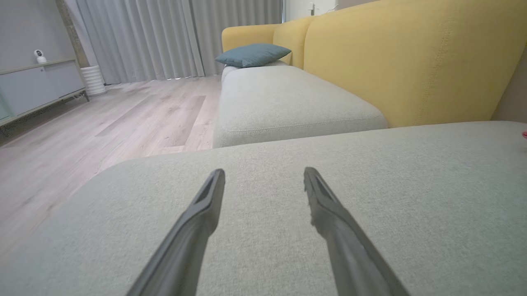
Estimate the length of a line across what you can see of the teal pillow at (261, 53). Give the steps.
Actual size: about 62.0 cm
Edge pixels: (217, 61), (289, 49)
Apparent size = sqrt((289 - 217)^2 + (61 - 49)^2) = 73 px
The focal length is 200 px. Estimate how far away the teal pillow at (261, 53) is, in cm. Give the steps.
Depth = focal length * actual size / apparent size = 200 * 62.0 / 73 = 169.9 cm
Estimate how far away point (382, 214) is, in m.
0.23
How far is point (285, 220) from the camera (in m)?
0.24
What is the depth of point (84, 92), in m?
2.37
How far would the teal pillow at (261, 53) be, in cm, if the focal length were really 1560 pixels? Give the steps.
Depth = focal length * actual size / apparent size = 1560 * 62.0 / 73 = 1324.9 cm
